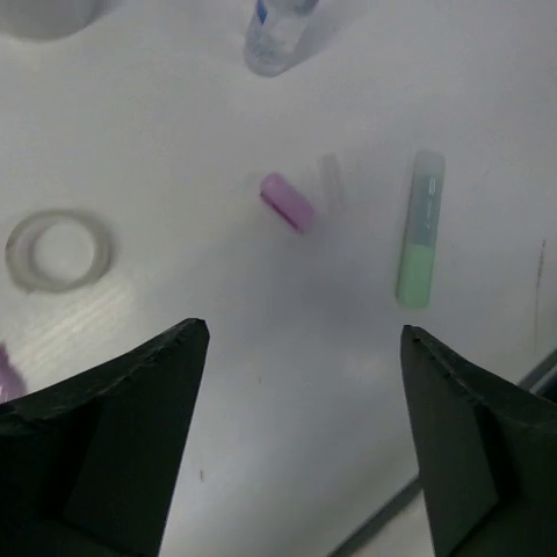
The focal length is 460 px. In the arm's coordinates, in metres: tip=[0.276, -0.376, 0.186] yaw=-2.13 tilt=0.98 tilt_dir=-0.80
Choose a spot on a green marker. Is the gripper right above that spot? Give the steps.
Green marker: at (418, 252)
Spot straight below the gripper: (229, 320)
Offset right in the image: about 0.135 m
Offset up in the image: about 0.050 m
Image right, in the arm's axes = (cos(yaw), sin(yaw)) = (cos(-2.13), sin(-2.13)) = (-0.531, -0.848)
Image up, in the arm's axes = (-sin(yaw), cos(yaw)) = (0.848, -0.531)
Move = offset right * image right + offset up * image up = 0.135 * (-0.531, -0.848) + 0.050 * (0.848, -0.531) = (-0.029, -0.141) m
Target = tip + move = (0.276, -0.376) + (-0.029, -0.141) = (0.247, -0.517) m
Length of the move = sqrt((-0.029)^2 + (-0.141)^2) = 0.144 m
Lined up (within 0.02 m)? 0.144 >= 0.02, so no
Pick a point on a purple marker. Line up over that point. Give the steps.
Purple marker: at (279, 194)
Spot straight below the gripper: (229, 320)
Offset right in the image: about 0.028 m
Offset up in the image: about 0.084 m
Image right, in the arm's axes = (cos(yaw), sin(yaw)) = (cos(-2.13), sin(-2.13)) = (-0.531, -0.848)
Image up, in the arm's axes = (-sin(yaw), cos(yaw)) = (0.848, -0.531)
Move = offset right * image right + offset up * image up = 0.028 * (-0.531, -0.848) + 0.084 * (0.848, -0.531) = (0.056, -0.068) m
Target = tip + move = (0.276, -0.376) + (0.056, -0.068) = (0.332, -0.444) m
Length of the move = sqrt(0.056^2 + (-0.068)^2) = 0.088 m
Lined up to begin with (within 0.02 m)? 0.088 >= 0.02, so no
